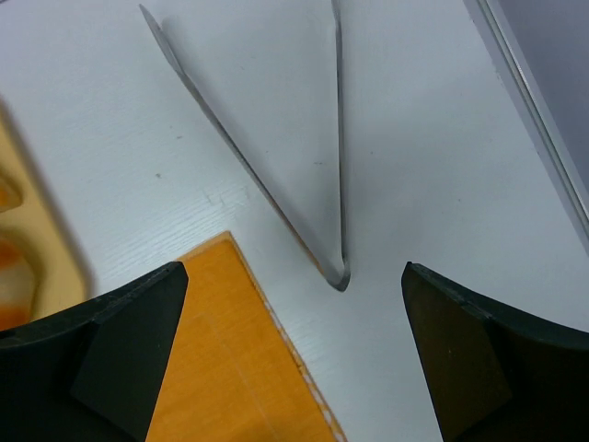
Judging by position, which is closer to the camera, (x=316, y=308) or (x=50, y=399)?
(x=50, y=399)

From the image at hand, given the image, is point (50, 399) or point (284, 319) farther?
point (284, 319)

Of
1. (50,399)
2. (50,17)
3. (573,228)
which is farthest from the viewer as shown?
(573,228)

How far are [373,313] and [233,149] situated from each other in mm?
186

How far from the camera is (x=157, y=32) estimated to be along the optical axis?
0.991 feet

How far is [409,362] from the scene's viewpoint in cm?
31.9

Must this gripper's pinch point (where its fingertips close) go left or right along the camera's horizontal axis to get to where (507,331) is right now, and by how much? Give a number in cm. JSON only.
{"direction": "right", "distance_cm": 4.6}

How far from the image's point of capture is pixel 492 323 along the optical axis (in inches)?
3.21

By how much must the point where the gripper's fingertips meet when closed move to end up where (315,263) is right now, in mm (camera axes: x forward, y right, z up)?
(164, 21, -17)

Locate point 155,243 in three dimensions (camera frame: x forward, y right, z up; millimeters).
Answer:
(308, -115, -20)

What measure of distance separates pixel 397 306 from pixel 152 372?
0.799 feet

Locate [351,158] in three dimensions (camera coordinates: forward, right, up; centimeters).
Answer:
(31.1, 5.1, 5.2)

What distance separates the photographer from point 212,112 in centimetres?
30.6

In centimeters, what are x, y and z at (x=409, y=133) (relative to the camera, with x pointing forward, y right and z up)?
(31.2, 10.2, 7.5)

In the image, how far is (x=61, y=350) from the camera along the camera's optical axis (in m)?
0.07

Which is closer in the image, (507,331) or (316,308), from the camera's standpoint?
(507,331)

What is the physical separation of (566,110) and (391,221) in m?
0.19

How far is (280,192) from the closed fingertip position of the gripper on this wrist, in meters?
0.17

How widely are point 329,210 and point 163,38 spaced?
0.20m

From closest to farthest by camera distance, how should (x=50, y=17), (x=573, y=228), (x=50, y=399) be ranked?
(x=50, y=399), (x=50, y=17), (x=573, y=228)

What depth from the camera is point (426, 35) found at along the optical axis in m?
0.31

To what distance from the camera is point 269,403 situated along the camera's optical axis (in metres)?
0.31

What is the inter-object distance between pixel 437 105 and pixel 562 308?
0.703 feet

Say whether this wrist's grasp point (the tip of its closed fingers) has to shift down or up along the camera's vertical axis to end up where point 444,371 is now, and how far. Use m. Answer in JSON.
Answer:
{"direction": "down", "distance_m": 0.024}

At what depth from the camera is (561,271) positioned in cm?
32.1

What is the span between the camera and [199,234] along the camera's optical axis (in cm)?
30.9

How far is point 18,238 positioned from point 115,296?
0.868 feet
